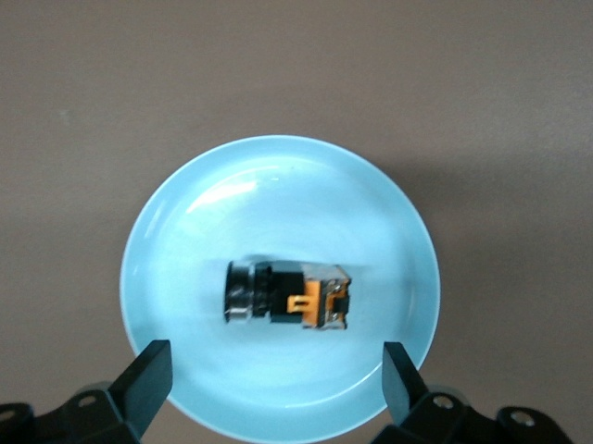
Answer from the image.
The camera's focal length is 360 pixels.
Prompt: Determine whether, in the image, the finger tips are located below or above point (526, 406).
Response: In the image, the finger tips are above point (526, 406).

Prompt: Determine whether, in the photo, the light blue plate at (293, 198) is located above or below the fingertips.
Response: In the photo, the light blue plate at (293, 198) is above the fingertips.

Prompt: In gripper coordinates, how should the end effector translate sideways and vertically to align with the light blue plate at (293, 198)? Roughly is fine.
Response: Right: 1 centimetre, up: 7 centimetres.

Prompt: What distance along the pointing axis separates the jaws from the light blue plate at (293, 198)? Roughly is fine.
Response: 6 centimetres.

